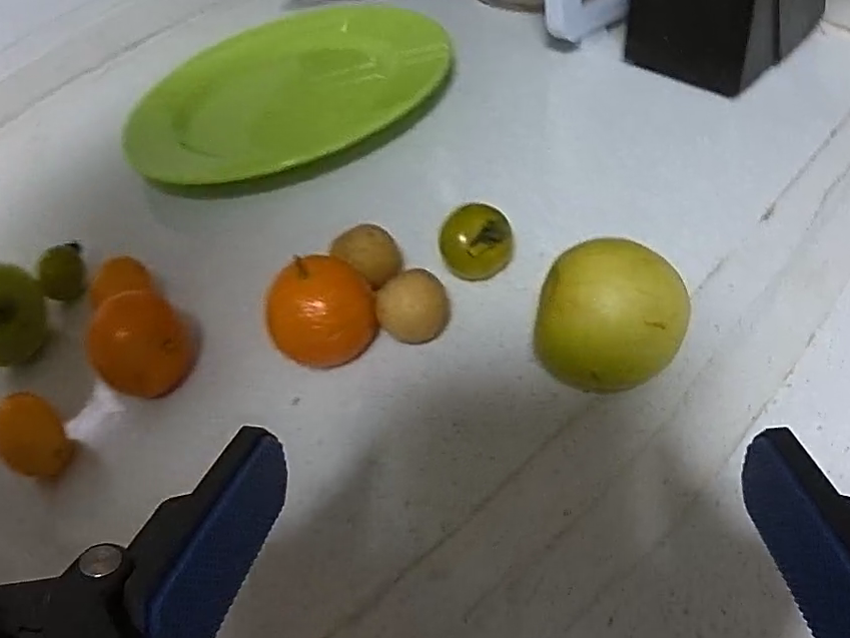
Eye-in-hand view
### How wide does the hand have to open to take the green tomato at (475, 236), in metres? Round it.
0.03 m.

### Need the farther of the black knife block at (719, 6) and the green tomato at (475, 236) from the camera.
The black knife block.

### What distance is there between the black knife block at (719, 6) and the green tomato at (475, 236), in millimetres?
203 mm.

